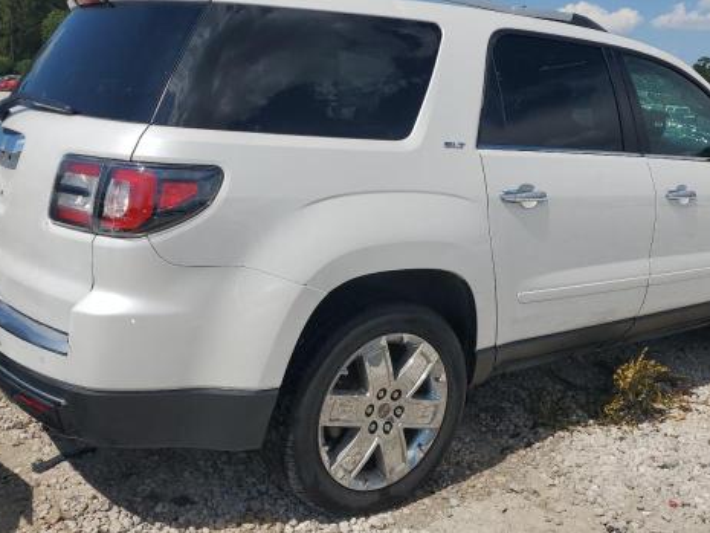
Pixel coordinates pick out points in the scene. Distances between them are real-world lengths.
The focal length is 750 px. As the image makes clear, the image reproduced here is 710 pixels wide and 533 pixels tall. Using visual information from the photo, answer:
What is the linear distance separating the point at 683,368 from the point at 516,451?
5.54 ft

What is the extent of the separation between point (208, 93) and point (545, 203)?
144cm

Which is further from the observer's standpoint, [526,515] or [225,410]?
[526,515]

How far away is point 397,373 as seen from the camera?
281 cm

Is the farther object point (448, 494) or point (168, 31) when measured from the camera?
point (448, 494)

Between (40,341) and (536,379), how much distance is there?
2744mm

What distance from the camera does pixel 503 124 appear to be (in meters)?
2.98

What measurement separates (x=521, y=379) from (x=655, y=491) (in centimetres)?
113

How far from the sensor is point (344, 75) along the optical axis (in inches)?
102

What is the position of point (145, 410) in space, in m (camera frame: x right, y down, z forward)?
(-0.65, 0.45, 2.36)

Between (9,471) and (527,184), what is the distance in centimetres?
234

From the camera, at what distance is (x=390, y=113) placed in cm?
267

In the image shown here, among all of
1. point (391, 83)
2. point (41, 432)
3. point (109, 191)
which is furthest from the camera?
point (41, 432)

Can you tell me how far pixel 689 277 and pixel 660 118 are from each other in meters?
0.82

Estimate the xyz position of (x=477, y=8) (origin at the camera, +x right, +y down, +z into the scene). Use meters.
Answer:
(0.50, -1.06, 3.05)

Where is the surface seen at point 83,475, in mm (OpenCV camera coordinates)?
(-1074, 826, 3010)

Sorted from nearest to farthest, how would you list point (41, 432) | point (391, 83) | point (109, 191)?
point (109, 191), point (391, 83), point (41, 432)

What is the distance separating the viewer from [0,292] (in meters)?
2.64

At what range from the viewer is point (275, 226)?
7.75 feet

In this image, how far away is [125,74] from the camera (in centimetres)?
245

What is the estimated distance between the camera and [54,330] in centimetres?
237

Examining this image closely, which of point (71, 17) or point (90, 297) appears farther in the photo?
point (71, 17)

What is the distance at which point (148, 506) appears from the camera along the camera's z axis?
2866mm
